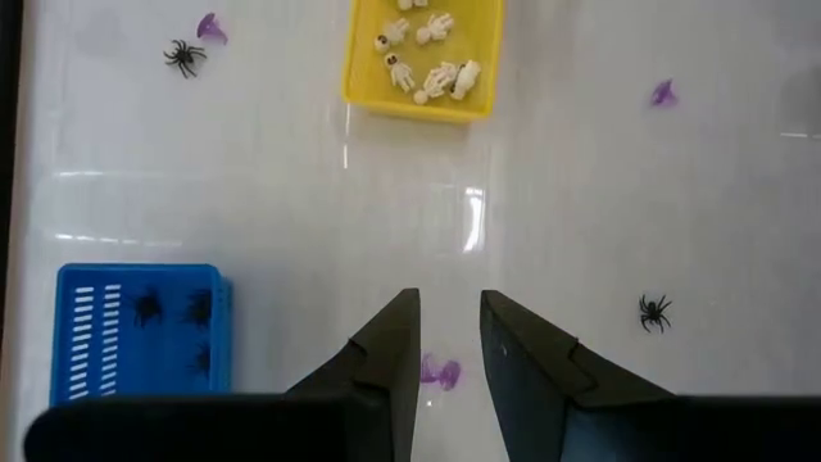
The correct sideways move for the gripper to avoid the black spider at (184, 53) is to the right.
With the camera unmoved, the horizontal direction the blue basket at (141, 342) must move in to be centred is right.
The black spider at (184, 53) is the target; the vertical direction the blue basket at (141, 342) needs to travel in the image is up.
